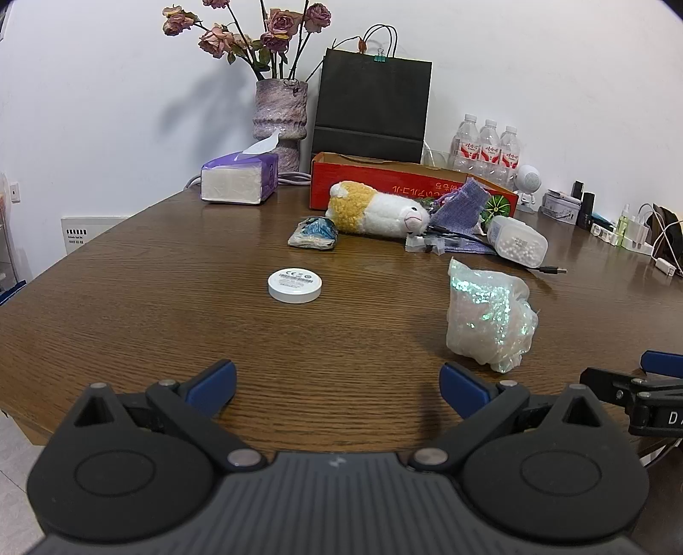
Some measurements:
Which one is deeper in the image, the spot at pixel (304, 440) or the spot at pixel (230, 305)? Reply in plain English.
The spot at pixel (230, 305), it's more distant.
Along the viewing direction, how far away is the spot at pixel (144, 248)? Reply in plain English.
Estimated at 29.7 centimetres.
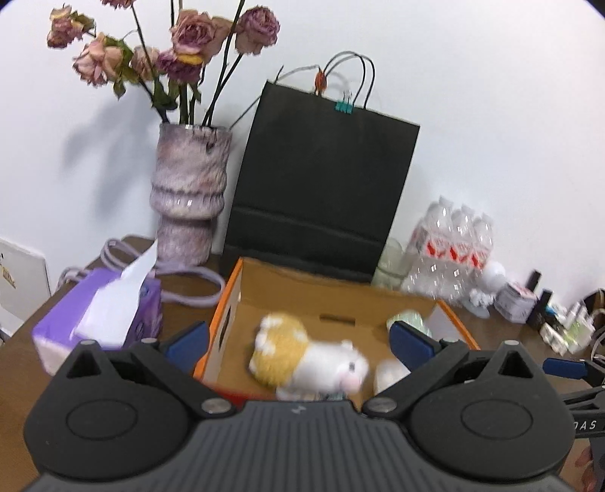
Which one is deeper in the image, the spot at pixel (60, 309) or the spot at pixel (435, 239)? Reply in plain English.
The spot at pixel (435, 239), it's more distant.
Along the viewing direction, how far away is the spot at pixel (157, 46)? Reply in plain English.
Estimated at 40.2 centimetres.
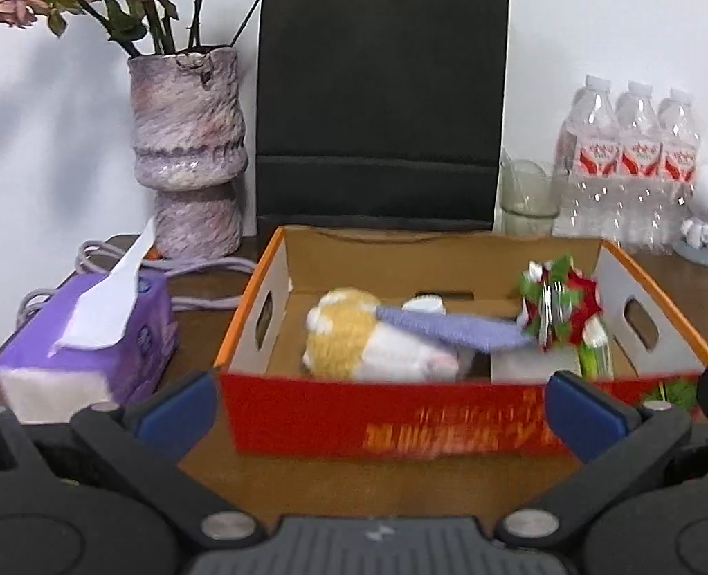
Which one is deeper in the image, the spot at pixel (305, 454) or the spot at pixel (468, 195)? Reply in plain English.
The spot at pixel (468, 195), it's more distant.
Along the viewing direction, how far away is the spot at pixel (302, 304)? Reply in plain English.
Estimated at 50.4 centimetres.
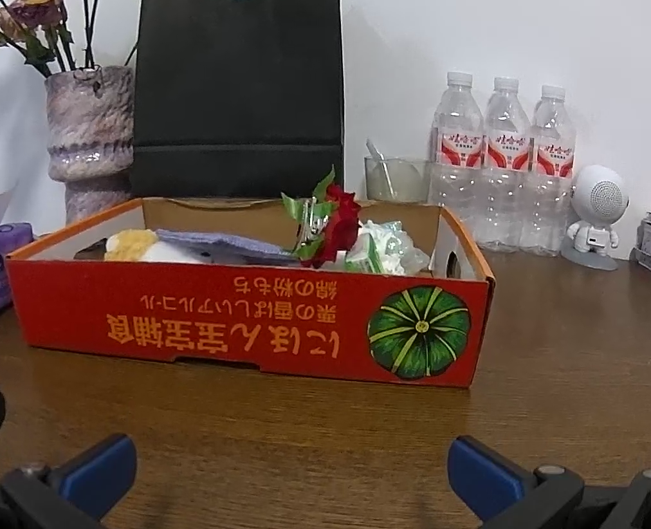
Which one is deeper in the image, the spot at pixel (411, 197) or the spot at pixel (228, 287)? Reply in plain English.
The spot at pixel (411, 197), it's more distant.
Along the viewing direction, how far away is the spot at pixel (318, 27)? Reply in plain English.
Estimated at 49.1 centimetres.
